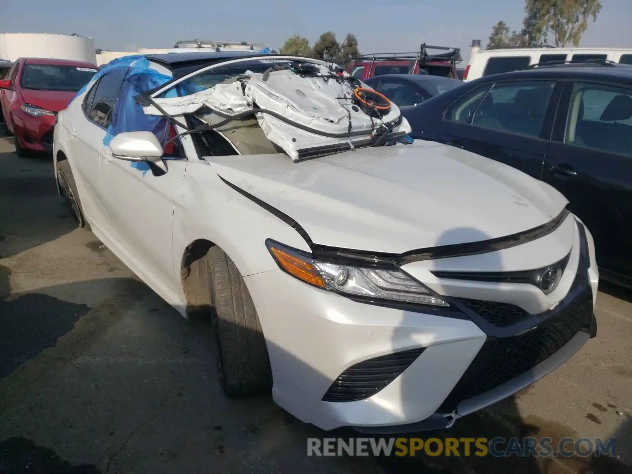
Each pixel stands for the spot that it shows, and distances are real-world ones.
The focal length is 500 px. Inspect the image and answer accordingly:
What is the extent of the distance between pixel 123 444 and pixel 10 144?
9273 millimetres

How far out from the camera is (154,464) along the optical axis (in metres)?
2.06

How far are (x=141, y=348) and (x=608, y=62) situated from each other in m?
4.22

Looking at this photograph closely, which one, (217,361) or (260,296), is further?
(217,361)

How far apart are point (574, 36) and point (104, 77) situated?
3272cm

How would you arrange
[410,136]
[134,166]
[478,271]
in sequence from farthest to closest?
[410,136]
[134,166]
[478,271]

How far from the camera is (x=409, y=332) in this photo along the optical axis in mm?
1756

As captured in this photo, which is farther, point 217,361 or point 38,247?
point 38,247

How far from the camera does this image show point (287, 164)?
2512 millimetres

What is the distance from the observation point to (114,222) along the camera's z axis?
337 centimetres

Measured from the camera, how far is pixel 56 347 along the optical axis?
287 centimetres

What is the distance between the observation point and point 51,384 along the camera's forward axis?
2547mm

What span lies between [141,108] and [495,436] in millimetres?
2642

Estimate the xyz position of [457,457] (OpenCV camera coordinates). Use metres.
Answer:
(0.60, 0.94, 2.13)

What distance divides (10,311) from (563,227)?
3316 mm

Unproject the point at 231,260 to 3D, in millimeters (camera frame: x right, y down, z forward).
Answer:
(-362, 99, 2143)

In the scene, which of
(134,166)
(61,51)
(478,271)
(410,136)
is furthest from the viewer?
(61,51)

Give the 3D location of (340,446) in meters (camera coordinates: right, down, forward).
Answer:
(0.11, 0.91, 2.18)

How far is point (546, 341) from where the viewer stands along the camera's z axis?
6.67 ft

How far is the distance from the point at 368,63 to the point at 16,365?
11238 millimetres

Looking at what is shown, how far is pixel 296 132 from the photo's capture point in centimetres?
265

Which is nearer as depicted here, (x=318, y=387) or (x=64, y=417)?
(x=318, y=387)

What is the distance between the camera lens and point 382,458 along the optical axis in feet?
6.98
